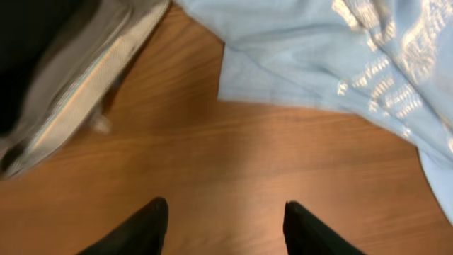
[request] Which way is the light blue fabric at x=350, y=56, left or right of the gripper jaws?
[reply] Looks like right.
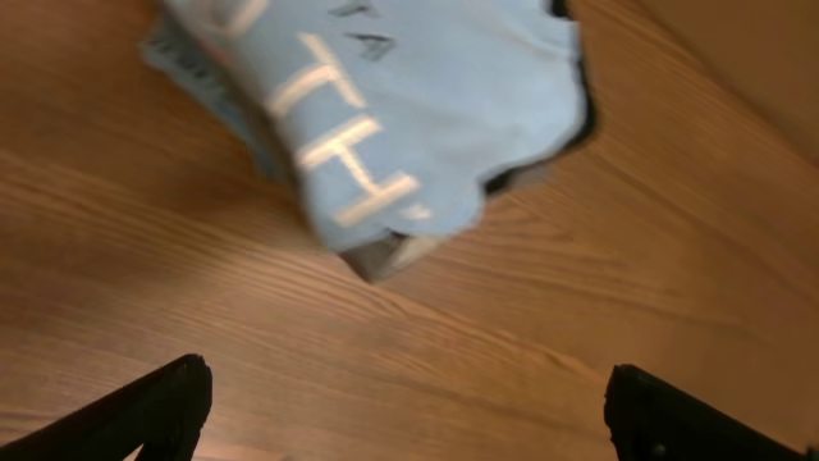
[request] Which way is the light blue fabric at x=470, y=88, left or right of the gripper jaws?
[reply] Looks like right.
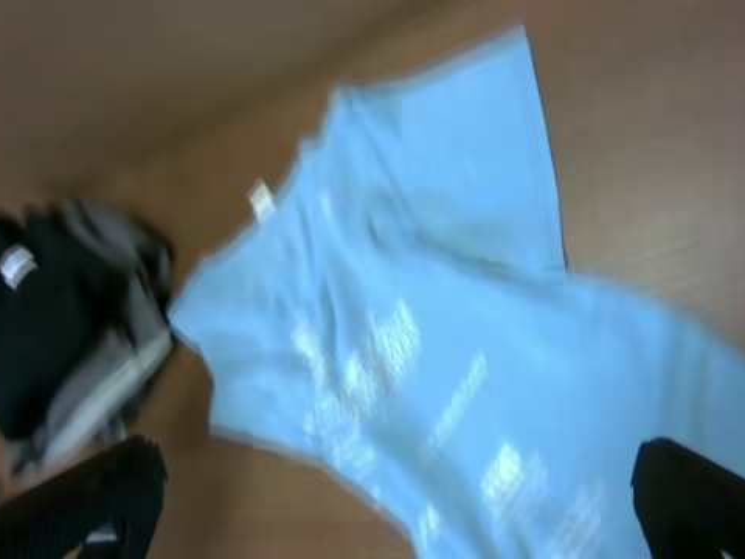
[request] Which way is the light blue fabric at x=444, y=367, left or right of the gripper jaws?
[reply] Looks like right.
